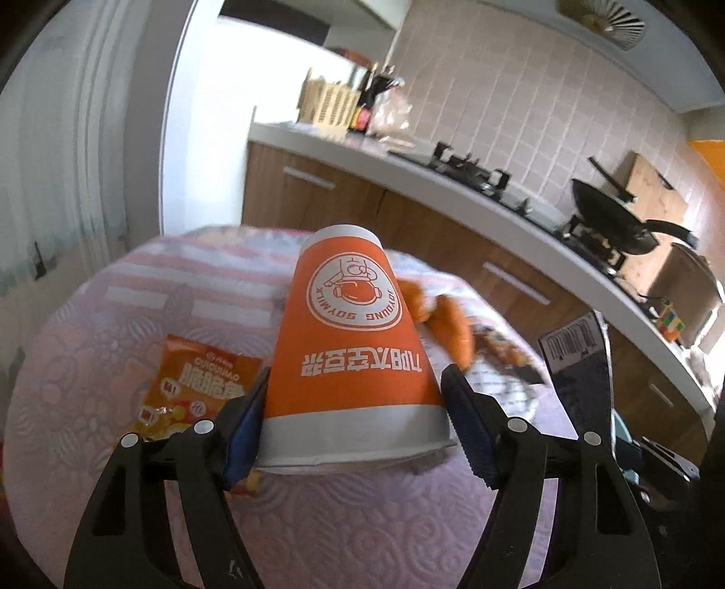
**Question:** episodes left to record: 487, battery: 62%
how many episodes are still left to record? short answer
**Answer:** 487 episodes

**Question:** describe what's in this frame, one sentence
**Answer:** A black two-finger gripper holds an orange and white cup over a table with a patterned cloth and some packaged food, with a kitchen counter, stove and wok behind.

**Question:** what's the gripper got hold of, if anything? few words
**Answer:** an orange and white cup

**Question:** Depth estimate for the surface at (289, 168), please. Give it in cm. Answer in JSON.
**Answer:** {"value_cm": 57}

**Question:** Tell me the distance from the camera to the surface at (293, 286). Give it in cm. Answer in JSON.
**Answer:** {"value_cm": 13}

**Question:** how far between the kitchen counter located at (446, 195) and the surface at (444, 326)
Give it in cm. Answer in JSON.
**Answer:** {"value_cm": 31}

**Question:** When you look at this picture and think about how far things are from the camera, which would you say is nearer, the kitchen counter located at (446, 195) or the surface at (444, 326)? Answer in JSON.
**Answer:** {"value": "surface at (444, 326)"}

